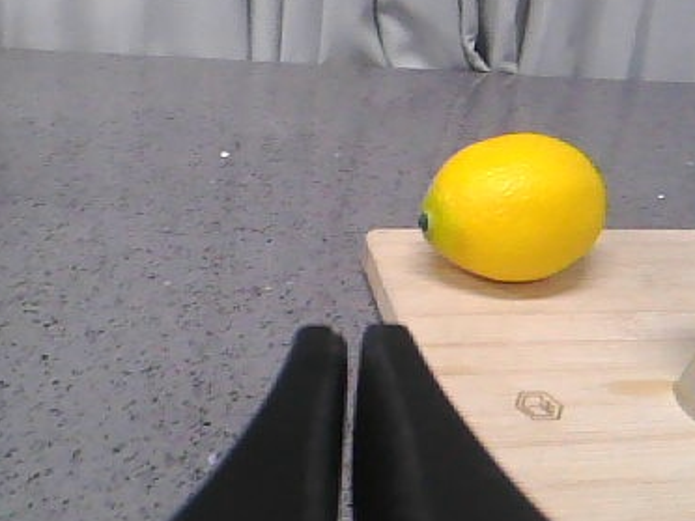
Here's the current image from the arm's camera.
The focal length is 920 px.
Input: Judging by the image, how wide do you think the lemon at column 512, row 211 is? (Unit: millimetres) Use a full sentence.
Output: To fit around the lemon at column 512, row 211, the fingers should spread 80 mm.
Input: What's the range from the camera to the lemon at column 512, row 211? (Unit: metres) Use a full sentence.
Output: The lemon at column 512, row 211 lies at roughly 0.388 m from the camera.
